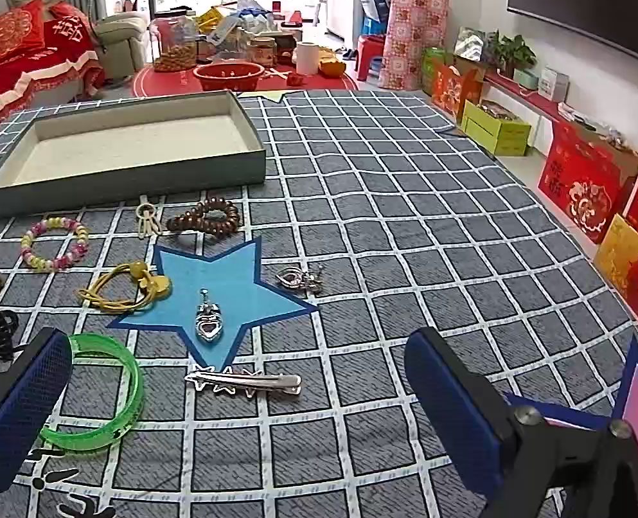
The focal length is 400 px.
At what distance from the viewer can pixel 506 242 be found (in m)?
0.342

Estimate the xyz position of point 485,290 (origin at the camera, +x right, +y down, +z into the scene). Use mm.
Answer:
(132, 27, 291)

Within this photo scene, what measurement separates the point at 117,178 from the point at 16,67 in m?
1.666

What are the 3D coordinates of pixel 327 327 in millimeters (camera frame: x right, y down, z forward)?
(6, 44, 255)

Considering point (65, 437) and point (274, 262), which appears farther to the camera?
point (274, 262)

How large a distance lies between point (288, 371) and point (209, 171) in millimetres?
213

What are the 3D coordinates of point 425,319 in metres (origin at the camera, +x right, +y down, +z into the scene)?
(0.075, 0.042, 0.268)

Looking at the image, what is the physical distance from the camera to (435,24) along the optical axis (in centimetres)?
232.5

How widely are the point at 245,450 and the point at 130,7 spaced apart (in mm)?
4783

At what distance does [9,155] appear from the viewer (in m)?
0.343

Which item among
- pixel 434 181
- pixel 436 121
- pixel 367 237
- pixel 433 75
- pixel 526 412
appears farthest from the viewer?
pixel 433 75

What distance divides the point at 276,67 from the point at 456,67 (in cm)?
160.9

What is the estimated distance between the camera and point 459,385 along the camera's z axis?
8.5cm

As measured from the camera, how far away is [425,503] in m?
0.168

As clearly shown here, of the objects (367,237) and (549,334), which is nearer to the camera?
(549,334)

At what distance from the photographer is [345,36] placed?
347.7 centimetres

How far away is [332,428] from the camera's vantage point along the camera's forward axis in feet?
0.650

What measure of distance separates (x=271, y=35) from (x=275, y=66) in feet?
0.610

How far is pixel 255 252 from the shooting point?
30.3 cm

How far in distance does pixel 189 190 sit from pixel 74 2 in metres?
3.468

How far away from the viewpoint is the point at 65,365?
0.088m

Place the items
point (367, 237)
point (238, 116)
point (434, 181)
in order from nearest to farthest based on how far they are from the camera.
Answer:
1. point (367, 237)
2. point (434, 181)
3. point (238, 116)

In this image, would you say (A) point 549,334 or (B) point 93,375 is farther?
(A) point 549,334
